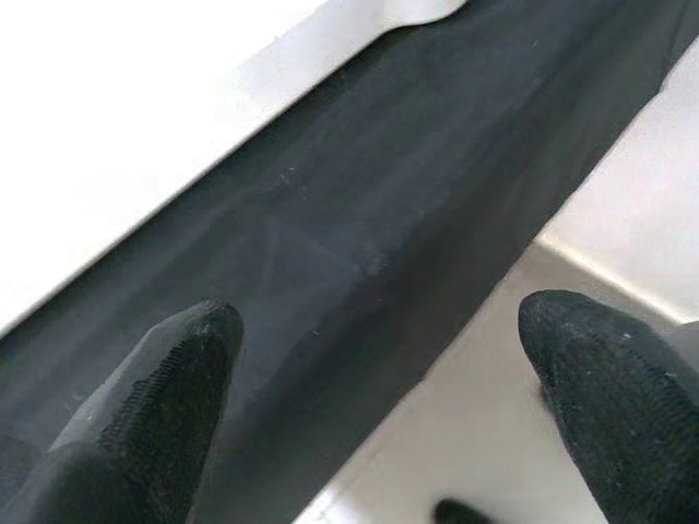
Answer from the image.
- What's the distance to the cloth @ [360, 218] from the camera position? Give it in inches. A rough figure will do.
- About 8in from the camera.
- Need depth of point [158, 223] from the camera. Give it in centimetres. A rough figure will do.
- Looks like 21cm.
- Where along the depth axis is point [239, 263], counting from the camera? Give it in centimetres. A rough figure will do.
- That's 20cm.
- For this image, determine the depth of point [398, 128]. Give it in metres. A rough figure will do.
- Point [398, 128] sits about 0.22m away.
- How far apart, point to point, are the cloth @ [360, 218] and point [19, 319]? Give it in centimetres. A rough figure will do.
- About 16cm apart.
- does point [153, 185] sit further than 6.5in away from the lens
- yes
